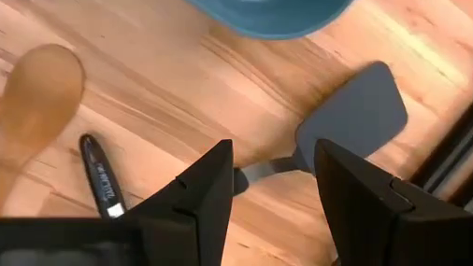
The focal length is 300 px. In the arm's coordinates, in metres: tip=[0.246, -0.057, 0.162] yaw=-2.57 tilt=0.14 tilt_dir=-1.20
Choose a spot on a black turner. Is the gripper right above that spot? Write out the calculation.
Black turner: pixel (351, 115)
Going straight down, the gripper lands at: (256, 77)
Offset right in the image ~ 0.083 m
Offset up in the image ~ -0.030 m
Image right, in the arm's axes = (cos(yaw), sin(yaw)) = (cos(-2.57), sin(-2.57)) = (-0.841, -0.541)
Image up, in the arm's axes = (-sin(yaw), cos(yaw)) = (0.541, -0.841)
Move = offset right * image right + offset up * image up = 0.083 * (-0.841, -0.541) + (-0.030) * (0.541, -0.841) = (-0.086, -0.020) m
Goal = tip + move = (0.246, -0.057) + (-0.086, -0.020) = (0.160, -0.077) m
Length of the move = sqrt((-0.086)**2 + (-0.020)**2) = 0.088 m
Lined up (within 0.02 m)? 0.088 >= 0.02, so no
